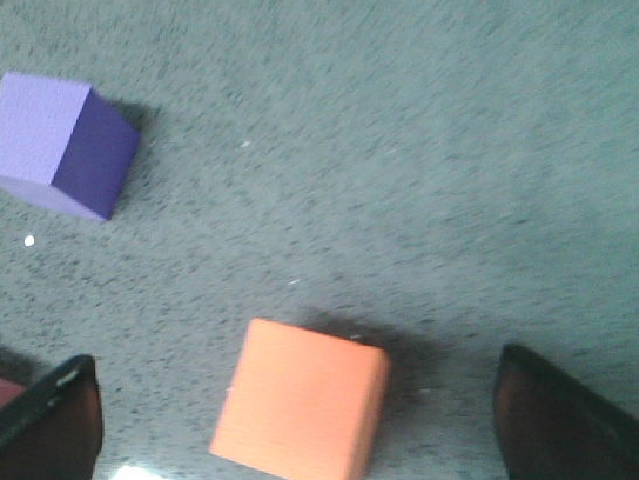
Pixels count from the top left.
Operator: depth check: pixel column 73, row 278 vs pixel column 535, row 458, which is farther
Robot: pixel column 73, row 278
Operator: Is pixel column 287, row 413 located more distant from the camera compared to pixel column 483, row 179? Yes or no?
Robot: no
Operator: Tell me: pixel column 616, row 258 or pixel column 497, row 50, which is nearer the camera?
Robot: pixel column 616, row 258
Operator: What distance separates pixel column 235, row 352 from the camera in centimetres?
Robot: ~32.1 centimeters
